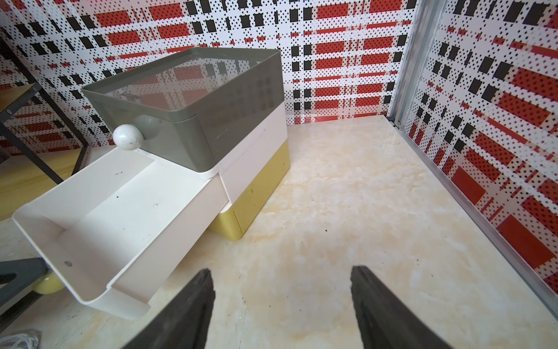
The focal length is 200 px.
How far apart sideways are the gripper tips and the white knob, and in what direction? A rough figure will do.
Left by 0.18 meters
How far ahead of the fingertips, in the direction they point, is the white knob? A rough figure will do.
About 0.15 meters
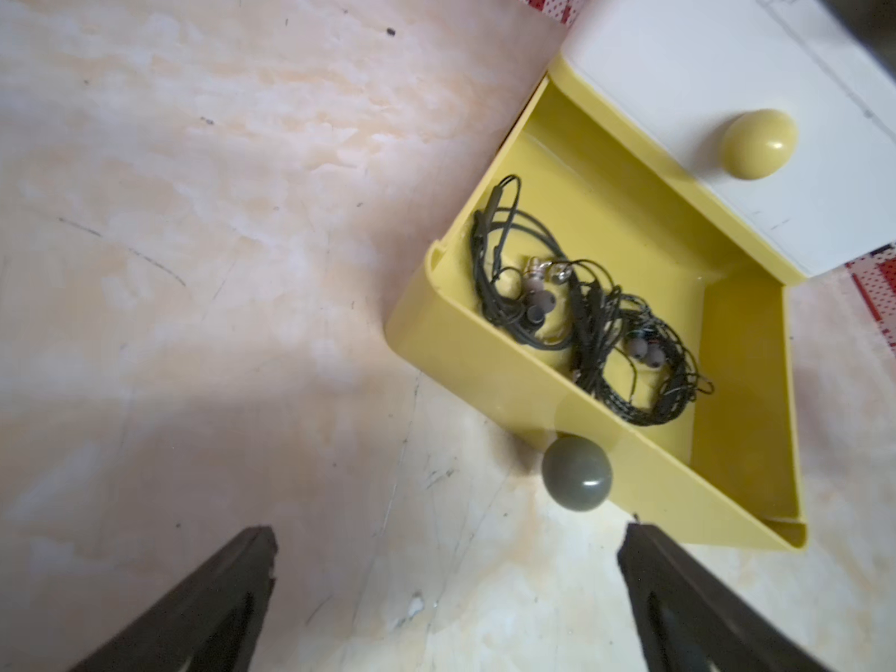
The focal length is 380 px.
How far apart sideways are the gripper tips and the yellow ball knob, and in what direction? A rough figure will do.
Right by 0.14 meters
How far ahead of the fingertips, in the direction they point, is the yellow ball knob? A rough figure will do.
About 0.12 meters
